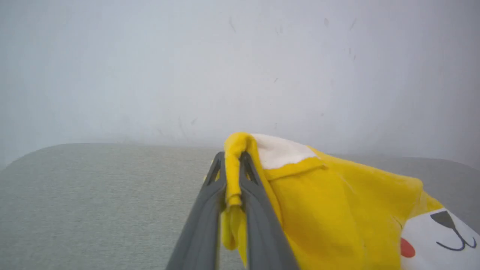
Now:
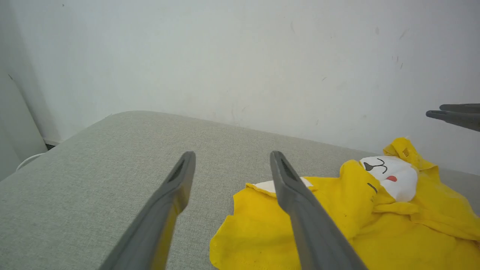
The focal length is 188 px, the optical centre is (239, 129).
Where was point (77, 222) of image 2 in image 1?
out of view
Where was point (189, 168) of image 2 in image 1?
moved
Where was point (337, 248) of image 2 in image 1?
on the gripper
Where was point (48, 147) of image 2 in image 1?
out of view
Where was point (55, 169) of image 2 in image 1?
out of view
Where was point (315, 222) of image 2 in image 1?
on the gripper
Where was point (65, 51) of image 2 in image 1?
out of view
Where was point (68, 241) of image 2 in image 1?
out of view
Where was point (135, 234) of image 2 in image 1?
on the gripper
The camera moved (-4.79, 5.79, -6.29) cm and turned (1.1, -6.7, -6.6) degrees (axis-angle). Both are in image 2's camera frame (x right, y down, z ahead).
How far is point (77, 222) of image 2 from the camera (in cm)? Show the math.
Match in image 1: out of view, so can't triangulate
Depth ≈ 19.6 cm
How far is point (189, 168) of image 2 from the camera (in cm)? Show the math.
Match in image 1: it moved, so can't triangulate
Depth ≈ 9.3 cm
